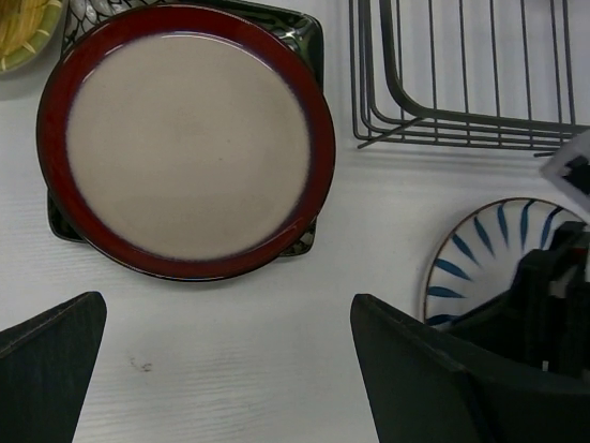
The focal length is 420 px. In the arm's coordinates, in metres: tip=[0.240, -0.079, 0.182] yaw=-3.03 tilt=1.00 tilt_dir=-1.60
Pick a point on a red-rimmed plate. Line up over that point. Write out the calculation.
Red-rimmed plate: at (163, 20)
Going straight down, the gripper lands at: (189, 298)
Offset right in the image ≈ -0.024 m
Offset up in the image ≈ 0.196 m
Image right, in the arm's axes = (cos(yaw), sin(yaw)) = (cos(-3.03), sin(-3.03)) = (-0.994, -0.111)
Image up, in the arm's axes = (-sin(yaw), cos(yaw)) = (0.111, -0.994)
Move = offset right · image right + offset up · image up = -0.024 · (-0.994, -0.111) + 0.196 · (0.111, -0.994) = (0.046, -0.192) m
Goal = tip + move = (0.240, -0.079) + (0.046, -0.192) = (0.286, -0.271) m
Length of the move = √(0.046² + (-0.192)²) = 0.197 m
Already lined up (within 0.02 m)? 0.197 ≥ 0.02, so no
